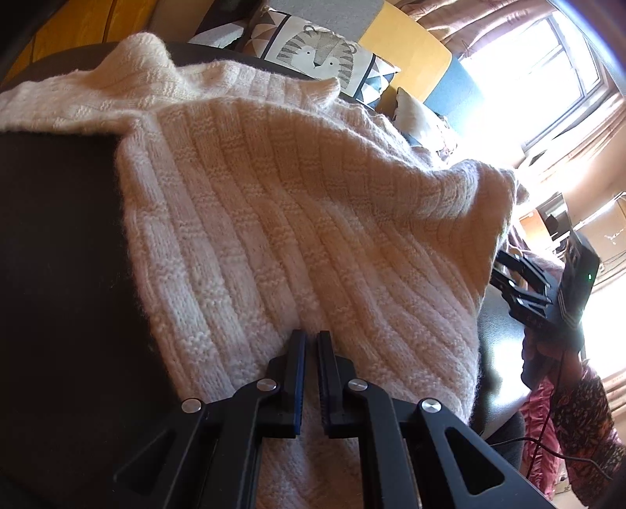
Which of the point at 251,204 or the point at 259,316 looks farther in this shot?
the point at 251,204

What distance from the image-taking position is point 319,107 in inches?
8.90

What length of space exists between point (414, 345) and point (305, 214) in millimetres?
102

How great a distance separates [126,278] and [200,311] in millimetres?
46

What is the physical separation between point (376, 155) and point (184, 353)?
6.52 inches

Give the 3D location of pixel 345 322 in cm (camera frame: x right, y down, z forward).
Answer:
(2.0, 2.9, 12.6)

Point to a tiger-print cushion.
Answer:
(317, 55)

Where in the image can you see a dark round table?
(59, 254)

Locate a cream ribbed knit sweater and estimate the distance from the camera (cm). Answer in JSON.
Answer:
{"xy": [281, 219], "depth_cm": 14.4}

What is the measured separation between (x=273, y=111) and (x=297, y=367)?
0.526 ft

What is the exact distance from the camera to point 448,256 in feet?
0.55

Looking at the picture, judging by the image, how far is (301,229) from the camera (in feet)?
0.48

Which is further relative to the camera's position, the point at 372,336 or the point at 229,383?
the point at 372,336

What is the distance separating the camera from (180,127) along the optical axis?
0.13 meters

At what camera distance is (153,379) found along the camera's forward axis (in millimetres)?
87

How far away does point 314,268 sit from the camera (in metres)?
0.14

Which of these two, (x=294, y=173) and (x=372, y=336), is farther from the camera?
(x=294, y=173)

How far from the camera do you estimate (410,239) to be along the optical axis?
0.17 metres

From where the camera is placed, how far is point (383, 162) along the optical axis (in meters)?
0.15

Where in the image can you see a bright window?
(547, 66)

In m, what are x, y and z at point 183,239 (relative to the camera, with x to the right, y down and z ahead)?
(-0.067, -0.016, 0.117)
